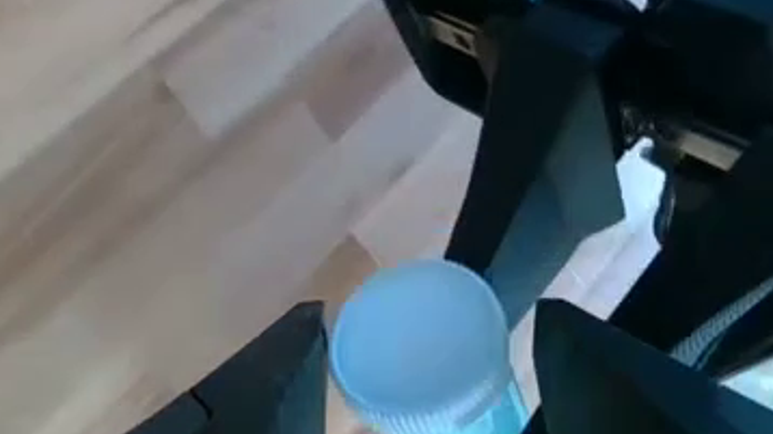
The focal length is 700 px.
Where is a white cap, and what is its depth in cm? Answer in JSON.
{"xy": [417, 344], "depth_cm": 11.5}
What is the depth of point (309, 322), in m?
0.10
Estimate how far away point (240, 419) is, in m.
0.07
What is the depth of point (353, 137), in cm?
36.3
